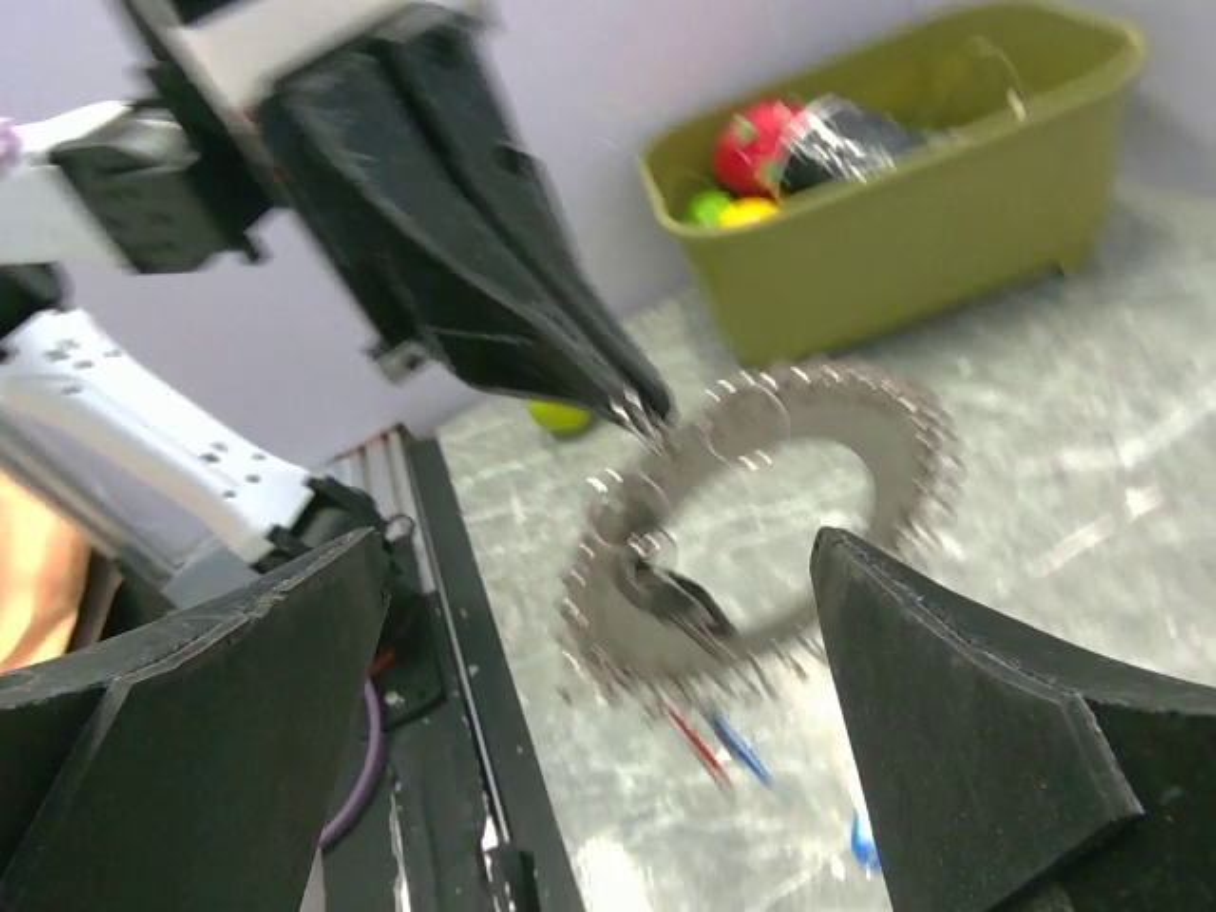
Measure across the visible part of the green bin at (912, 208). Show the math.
Actual size ≈ 33.8 cm
Opposite edges: (685, 251), (1128, 101)
Size in the image = √((1128 - 685)² + (251 - 101)²) = 468 px
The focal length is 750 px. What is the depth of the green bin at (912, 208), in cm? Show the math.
Depth = focal length · actual size / size in the image = 750 · 33.8 / 468 = 54.2 cm
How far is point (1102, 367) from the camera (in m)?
0.555
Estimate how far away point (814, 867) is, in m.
0.388
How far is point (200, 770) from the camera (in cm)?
8.5
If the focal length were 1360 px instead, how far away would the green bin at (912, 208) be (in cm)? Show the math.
Depth = focal length · actual size / size in the image = 1360 · 33.8 / 468 = 98.2 cm
